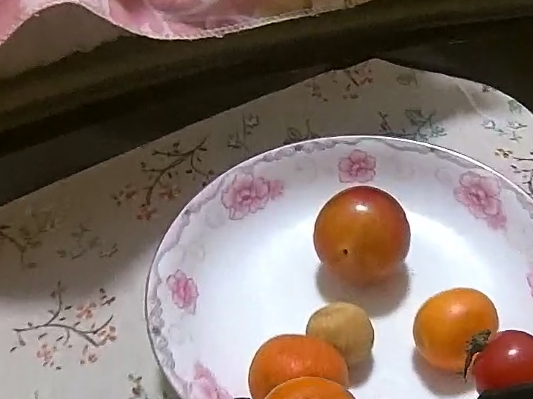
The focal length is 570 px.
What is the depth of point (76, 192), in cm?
28.9
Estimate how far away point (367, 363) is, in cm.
23.1
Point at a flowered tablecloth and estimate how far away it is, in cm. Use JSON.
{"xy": [31, 332], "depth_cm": 25.0}
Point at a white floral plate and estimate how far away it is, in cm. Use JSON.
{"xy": [198, 234], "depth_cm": 25.3}
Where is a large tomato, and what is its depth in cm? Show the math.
Pixel: (362, 234)
Edge pixels: (333, 276), (391, 195)
Size in the image = √((391 - 333)² + (276 - 195)²) = 100 px
Physical size ≈ 4.3 cm
Distance = focal length × physical size / size in the image = 570 × 4.3 / 100 = 24.5 cm
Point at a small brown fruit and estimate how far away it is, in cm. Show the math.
Pixel: (340, 331)
Edge pixels: (319, 309), (372, 349)
Size in the image = √((372 - 319)² + (349 - 309)²) = 66 px
Physical size ≈ 2.6 cm
Distance = focal length × physical size / size in the image = 570 × 2.6 / 66 = 22.5 cm
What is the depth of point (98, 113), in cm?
27.8
